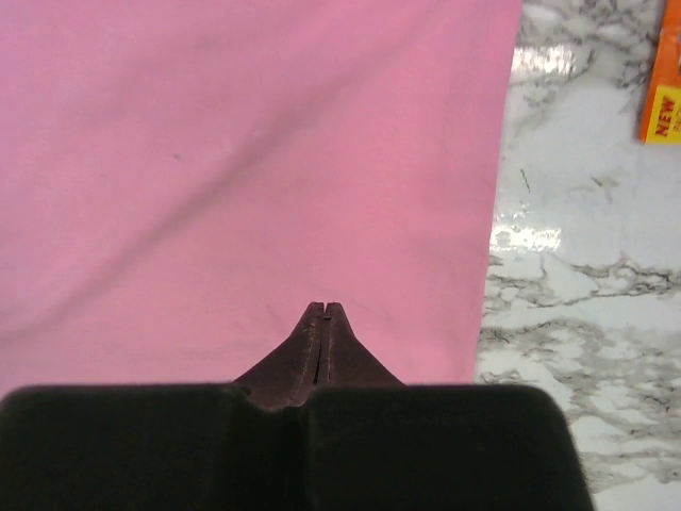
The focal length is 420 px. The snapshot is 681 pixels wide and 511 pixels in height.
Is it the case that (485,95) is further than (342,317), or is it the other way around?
(485,95)

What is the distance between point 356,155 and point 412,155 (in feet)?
0.096

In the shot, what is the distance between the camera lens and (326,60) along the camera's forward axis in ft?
0.682

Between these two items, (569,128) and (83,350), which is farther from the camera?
(83,350)

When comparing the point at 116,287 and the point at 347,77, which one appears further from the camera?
the point at 116,287

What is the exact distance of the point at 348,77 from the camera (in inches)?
8.27

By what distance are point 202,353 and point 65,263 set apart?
0.105m

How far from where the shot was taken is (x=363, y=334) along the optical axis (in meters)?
0.264

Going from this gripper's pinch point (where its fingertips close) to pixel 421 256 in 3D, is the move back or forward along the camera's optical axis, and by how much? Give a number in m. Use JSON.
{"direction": "forward", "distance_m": 0.093}

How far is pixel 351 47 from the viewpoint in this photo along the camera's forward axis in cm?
20.5

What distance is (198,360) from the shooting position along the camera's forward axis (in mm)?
285

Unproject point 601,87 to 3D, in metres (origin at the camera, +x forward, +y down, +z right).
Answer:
(0.204, -0.084, 0.128)

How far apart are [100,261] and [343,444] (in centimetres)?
27.9

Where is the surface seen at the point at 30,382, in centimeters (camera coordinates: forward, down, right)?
(30.9, 9.3, -23.4)

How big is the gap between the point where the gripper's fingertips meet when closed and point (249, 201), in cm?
11.4

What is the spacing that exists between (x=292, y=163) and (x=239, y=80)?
0.050 meters

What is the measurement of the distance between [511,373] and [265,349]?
0.161m

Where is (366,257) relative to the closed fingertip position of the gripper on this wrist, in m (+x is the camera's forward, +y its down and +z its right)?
(0.096, -0.020, 0.020)

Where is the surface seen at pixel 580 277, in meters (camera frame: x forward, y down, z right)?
(0.241, 0.011, 0.138)

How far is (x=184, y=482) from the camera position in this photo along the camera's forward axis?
0.029 meters

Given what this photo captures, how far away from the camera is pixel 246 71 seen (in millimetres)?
214

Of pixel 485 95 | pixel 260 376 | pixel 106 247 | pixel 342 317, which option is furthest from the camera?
pixel 106 247

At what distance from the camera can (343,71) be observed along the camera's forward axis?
0.209 m

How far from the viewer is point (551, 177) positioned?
222 mm

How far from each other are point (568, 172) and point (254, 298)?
194 millimetres

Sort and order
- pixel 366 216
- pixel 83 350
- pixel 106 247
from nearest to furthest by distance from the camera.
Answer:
pixel 366 216 < pixel 106 247 < pixel 83 350

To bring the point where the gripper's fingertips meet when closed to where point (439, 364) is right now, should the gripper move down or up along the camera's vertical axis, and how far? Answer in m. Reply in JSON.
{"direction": "down", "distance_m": 0.049}
